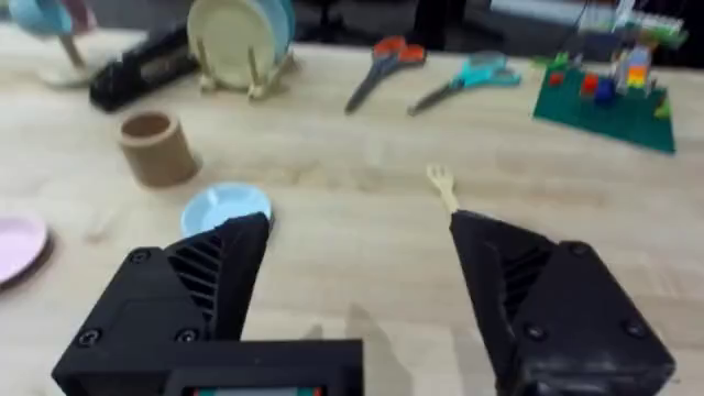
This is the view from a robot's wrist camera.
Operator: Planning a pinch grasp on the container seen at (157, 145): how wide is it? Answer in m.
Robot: Edge to edge, the container seen at (157, 145) spans 0.054 m.
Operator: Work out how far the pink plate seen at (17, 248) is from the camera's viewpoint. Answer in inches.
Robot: From the lens, the pink plate seen at (17, 248) is about 13.4 in away.
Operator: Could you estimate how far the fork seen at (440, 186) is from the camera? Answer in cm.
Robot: From the lens, the fork seen at (440, 186) is about 41.1 cm away.
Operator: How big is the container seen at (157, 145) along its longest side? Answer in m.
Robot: End to end, the container seen at (157, 145) spans about 0.078 m.
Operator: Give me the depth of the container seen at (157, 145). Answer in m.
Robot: Relative to the camera, the container seen at (157, 145) sits at a depth of 0.368 m.
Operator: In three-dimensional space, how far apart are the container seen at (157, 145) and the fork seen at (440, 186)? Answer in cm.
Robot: The real-world distance between the container seen at (157, 145) and the fork seen at (440, 186) is approximately 27.3 cm.
